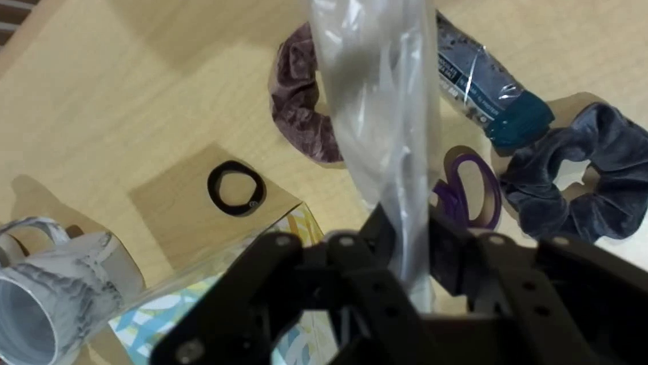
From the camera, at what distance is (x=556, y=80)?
0.285 m

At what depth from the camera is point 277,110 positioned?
1.094 ft

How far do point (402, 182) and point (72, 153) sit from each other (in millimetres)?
394

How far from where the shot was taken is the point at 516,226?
12.45 inches

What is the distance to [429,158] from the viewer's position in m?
0.145

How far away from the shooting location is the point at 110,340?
0.482 metres

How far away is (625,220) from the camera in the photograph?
0.907 feet

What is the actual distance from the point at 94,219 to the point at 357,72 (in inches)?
15.34

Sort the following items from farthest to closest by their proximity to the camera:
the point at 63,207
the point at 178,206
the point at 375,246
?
the point at 63,207, the point at 178,206, the point at 375,246

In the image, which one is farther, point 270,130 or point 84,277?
point 84,277

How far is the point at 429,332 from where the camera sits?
81mm

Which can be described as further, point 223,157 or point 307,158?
point 223,157

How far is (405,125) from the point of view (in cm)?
14.2

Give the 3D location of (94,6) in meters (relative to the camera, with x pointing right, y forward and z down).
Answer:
(-0.202, 0.373, -0.155)

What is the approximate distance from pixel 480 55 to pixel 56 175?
41.8cm

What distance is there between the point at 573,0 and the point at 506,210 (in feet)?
0.484

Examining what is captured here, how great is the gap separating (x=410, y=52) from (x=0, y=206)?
1.690 ft

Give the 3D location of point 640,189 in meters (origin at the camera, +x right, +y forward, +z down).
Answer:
(0.208, 0.274, 0.004)

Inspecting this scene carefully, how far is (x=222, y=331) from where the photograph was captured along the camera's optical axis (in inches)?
3.51

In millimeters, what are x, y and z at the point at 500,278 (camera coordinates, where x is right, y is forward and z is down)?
(42, 99, 23)

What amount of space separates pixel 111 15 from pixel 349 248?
0.356 meters

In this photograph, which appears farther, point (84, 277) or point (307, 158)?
point (84, 277)

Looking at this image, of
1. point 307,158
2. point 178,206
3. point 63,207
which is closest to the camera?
point 307,158
